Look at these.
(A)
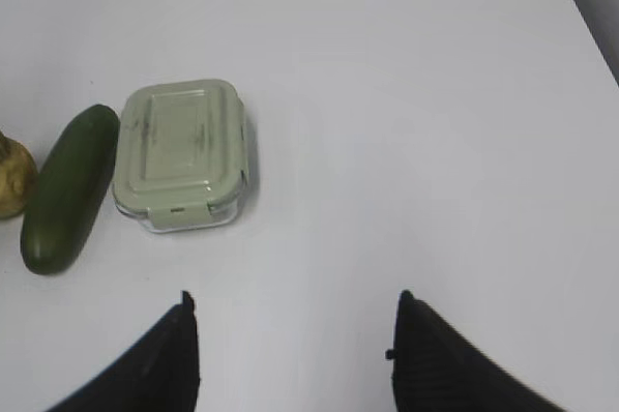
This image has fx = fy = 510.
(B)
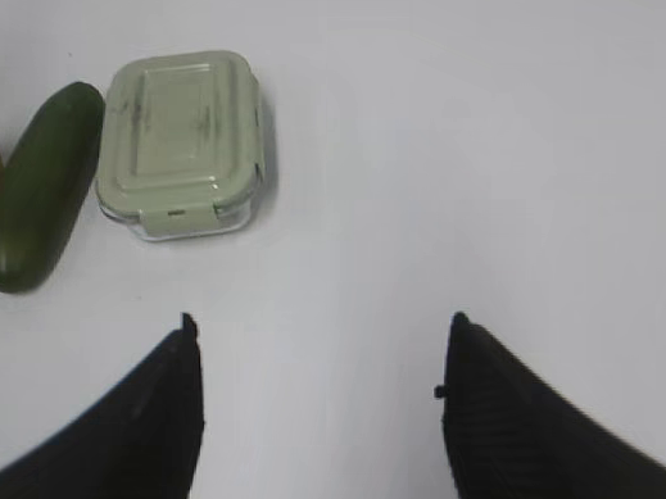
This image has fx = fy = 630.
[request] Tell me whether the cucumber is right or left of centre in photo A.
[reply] left
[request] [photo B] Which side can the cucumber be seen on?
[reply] left
